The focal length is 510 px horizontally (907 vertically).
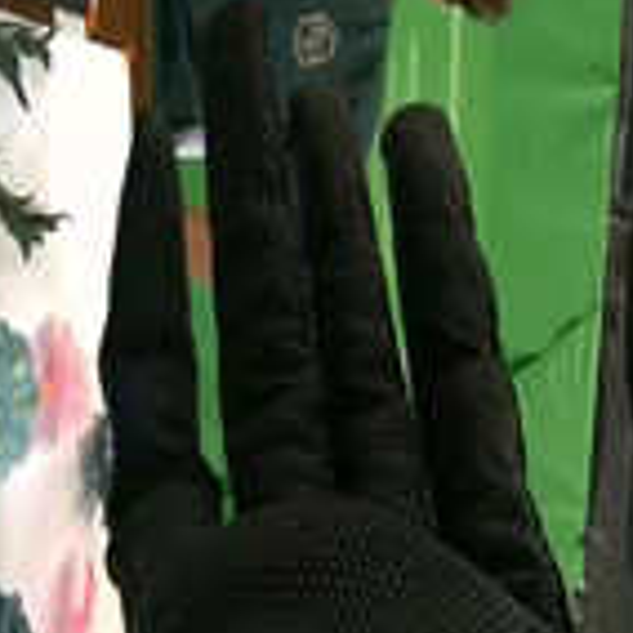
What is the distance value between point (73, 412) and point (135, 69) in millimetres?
202

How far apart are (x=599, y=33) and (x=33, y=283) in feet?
5.361

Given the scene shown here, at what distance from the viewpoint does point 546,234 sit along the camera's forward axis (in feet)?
4.907

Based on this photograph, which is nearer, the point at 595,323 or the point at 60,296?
the point at 60,296

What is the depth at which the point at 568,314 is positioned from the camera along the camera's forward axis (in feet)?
4.904

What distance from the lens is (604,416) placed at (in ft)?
9.032

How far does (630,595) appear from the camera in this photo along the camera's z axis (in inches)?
101.22

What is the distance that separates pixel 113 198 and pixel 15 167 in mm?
130

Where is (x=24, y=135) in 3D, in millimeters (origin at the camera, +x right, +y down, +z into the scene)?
(-169, -59, 295)

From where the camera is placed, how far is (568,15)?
1475 mm

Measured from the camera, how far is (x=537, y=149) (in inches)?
58.77

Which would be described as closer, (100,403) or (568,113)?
(100,403)

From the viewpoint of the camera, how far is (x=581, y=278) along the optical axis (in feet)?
4.898

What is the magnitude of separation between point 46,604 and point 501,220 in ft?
4.623

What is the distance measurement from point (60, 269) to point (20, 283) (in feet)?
0.144

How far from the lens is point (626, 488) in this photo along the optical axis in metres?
2.583

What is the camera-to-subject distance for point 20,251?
29.3 centimetres

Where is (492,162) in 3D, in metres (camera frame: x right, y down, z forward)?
(0.537, -0.264, 1.500)

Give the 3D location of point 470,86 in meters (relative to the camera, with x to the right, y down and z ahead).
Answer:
(0.469, -0.393, 1.495)

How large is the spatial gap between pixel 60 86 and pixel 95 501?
0.173m
